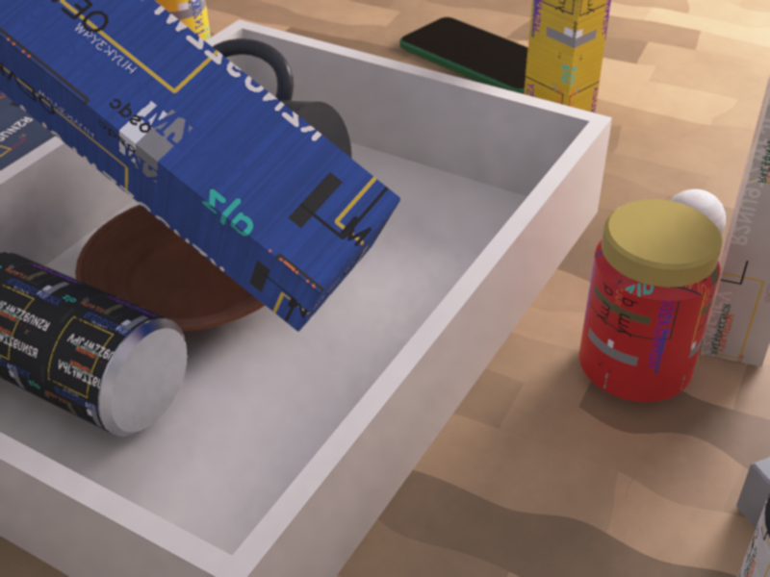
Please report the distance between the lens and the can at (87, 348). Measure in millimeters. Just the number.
493
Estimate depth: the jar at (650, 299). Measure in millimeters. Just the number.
494
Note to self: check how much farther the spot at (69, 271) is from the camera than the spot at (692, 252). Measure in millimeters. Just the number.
148
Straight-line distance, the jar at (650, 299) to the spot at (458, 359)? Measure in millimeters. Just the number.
103
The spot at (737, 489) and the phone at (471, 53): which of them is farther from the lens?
phone at (471, 53)
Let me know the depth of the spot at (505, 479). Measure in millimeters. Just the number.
508
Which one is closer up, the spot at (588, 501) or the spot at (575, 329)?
spot at (588, 501)
